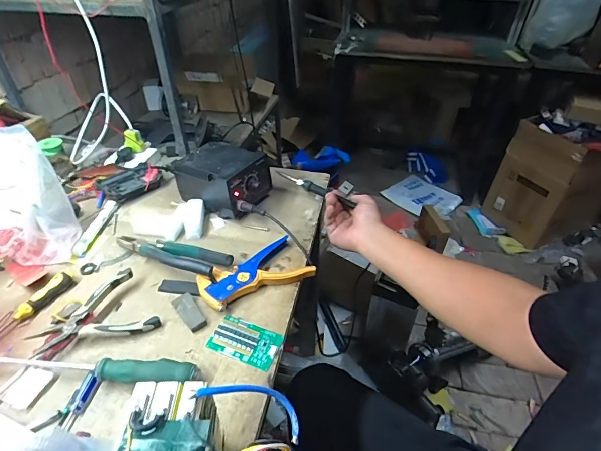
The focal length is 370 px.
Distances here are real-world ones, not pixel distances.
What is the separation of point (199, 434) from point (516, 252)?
1658 mm

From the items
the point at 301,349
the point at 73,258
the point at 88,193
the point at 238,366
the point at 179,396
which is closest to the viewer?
the point at 179,396

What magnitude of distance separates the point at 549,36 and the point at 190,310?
161.1cm

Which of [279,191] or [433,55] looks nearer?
[279,191]

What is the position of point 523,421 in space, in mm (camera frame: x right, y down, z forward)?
(652, 573, 1083)

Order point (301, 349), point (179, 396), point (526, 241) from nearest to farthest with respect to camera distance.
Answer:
1. point (179, 396)
2. point (301, 349)
3. point (526, 241)

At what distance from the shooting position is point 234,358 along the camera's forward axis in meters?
0.465

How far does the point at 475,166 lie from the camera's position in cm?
185.8

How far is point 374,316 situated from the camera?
1146 millimetres

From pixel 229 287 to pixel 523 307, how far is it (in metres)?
0.371

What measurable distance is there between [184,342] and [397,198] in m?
1.574

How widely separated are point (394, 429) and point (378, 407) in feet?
0.185

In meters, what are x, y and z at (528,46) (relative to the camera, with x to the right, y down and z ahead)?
(0.878, -0.692, 1.425)

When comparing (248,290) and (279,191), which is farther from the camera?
(279,191)

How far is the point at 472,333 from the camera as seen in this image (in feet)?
1.513

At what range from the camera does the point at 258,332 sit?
49.3 cm

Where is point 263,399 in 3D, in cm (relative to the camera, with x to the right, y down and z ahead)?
(-4.3, 20.3, 43.0)

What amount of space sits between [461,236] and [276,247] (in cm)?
132.9

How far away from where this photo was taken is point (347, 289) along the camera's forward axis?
51.85 inches

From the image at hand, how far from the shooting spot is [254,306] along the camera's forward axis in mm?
524

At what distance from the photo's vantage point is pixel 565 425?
303 mm

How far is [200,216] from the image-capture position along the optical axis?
0.656m

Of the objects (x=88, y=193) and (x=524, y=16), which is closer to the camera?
(x=88, y=193)
